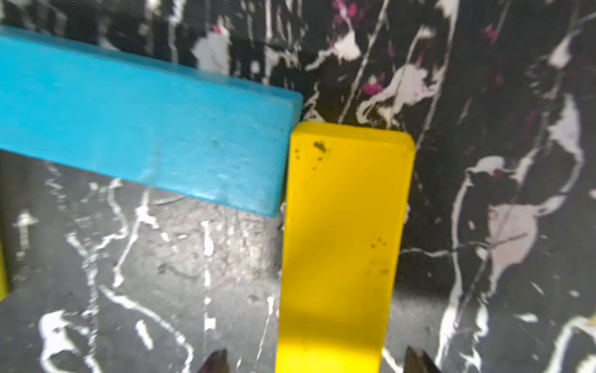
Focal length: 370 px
The depth of point 243,40 is 9.8 centimetres.
The camera is separated from point 354,105 by 9.8 centimetres.
Of point 68,303 and point 188,177, the one sitting further away is point 68,303.
Relative to the camera, point 507,320 sits at a depth of 11.1 centimetres.
In camera coordinates, point 22,142 has a depth of 10.4 centimetres.
Looking through the camera, point 478,208 is about 10.1 centimetres away.
The Euclidean distance from point 507,320 to point 243,40 measures 10.8 centimetres.
The real-world distance between point 68,303 and point 478,208 is approximately 14.1 centimetres.
